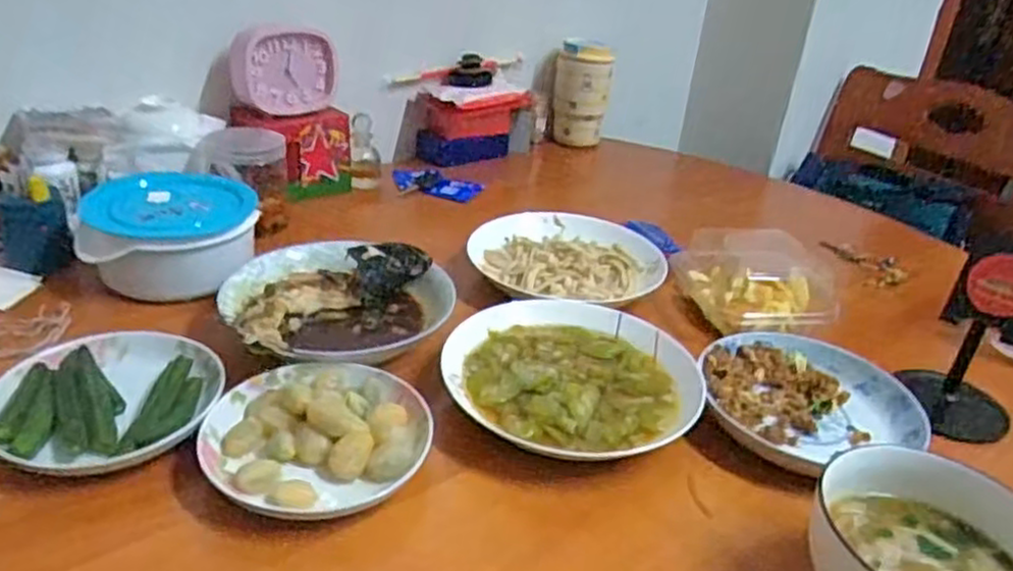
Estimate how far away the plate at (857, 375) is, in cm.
61.5
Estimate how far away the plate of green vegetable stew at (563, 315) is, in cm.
61.2
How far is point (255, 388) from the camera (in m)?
0.505
